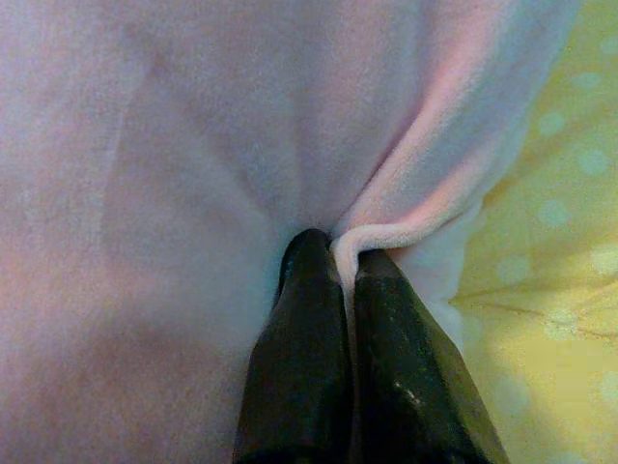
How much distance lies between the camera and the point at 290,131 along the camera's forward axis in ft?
0.26

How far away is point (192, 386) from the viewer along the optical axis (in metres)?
0.06

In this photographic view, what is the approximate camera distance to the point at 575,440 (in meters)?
0.09

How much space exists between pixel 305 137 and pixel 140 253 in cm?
4.0

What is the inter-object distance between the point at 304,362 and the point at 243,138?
41 millimetres

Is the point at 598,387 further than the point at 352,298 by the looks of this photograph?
Yes

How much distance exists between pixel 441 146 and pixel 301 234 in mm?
37

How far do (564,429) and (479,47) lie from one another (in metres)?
0.09

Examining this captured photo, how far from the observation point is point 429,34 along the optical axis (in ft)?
0.26

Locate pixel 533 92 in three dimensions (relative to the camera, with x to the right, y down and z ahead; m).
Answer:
(0.054, -0.033, 0.094)

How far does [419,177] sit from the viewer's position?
0.09 m

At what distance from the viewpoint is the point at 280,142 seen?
0.08 metres

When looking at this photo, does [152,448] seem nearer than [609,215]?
Yes

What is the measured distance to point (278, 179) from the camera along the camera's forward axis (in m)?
0.08

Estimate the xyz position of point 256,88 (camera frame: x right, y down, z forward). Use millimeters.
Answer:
(-9, -25, 70)

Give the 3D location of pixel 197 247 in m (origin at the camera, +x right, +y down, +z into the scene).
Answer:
(-0.020, 0.003, 0.069)

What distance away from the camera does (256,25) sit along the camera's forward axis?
6.4cm

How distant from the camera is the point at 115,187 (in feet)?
0.20

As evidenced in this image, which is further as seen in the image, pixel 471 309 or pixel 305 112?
pixel 471 309

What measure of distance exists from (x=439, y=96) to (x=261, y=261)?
0.05 meters

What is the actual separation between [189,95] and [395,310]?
0.05 meters
